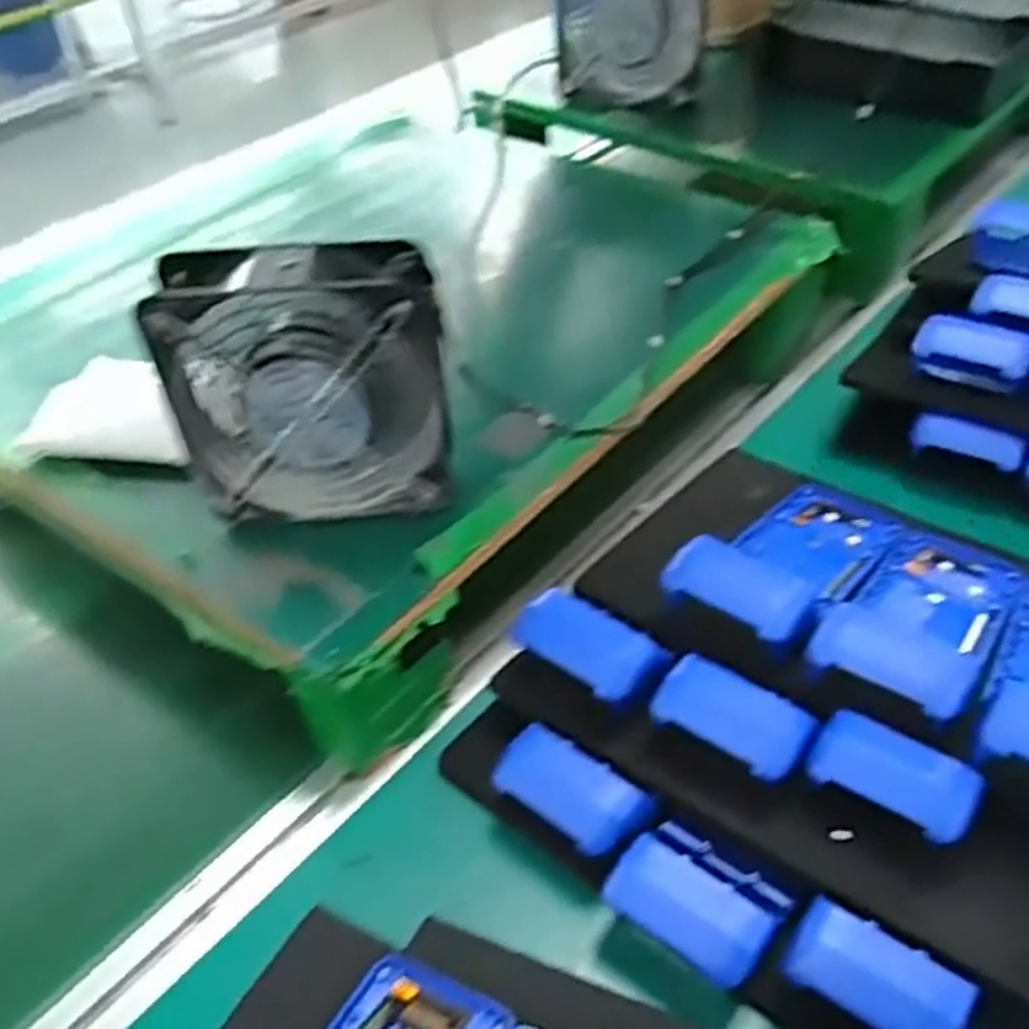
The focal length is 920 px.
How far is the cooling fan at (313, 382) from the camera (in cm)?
52.8
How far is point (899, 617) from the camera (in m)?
0.55
